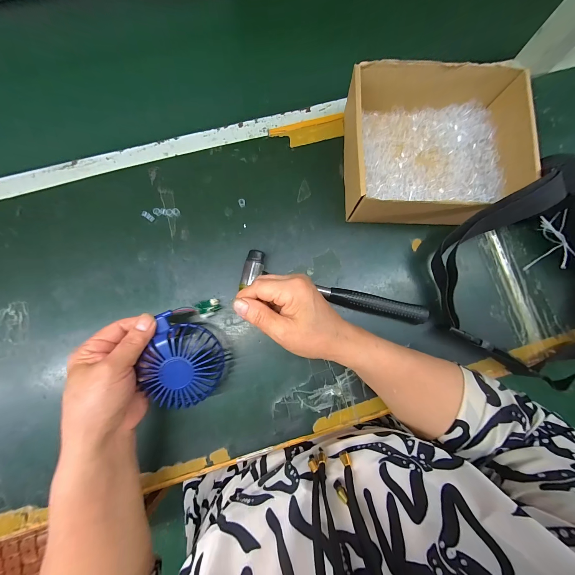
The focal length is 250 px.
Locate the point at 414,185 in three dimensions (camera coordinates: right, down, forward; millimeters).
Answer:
(169, -135, 327)

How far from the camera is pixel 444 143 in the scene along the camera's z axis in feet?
1.113

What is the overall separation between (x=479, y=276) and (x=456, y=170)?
0.488 ft

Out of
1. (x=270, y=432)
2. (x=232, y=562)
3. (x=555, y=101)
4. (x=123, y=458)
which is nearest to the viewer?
(x=232, y=562)

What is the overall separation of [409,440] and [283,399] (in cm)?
13.8

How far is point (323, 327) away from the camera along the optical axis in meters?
0.232

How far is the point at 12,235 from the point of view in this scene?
314 millimetres

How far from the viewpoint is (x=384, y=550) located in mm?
185

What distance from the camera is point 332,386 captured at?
0.998 ft

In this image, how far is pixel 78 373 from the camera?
0.706 feet

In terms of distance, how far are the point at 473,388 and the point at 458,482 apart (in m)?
0.089

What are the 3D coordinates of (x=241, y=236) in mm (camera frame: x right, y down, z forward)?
(-62, -69, 328)

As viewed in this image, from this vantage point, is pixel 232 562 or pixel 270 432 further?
pixel 270 432

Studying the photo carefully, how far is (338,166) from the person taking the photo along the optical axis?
0.347 m

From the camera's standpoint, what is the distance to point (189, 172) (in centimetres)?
33.8

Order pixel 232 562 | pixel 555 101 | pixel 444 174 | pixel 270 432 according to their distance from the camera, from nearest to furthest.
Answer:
pixel 232 562 → pixel 270 432 → pixel 444 174 → pixel 555 101

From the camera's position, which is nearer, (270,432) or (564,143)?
(270,432)

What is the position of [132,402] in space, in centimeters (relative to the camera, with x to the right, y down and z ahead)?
(-14.9, 11.0, 23.6)

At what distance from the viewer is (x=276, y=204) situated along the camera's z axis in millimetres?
336

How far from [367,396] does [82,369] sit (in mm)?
301

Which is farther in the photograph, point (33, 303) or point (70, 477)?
point (33, 303)

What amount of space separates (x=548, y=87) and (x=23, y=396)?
84.2 cm

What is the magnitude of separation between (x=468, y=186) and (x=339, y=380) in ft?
1.007
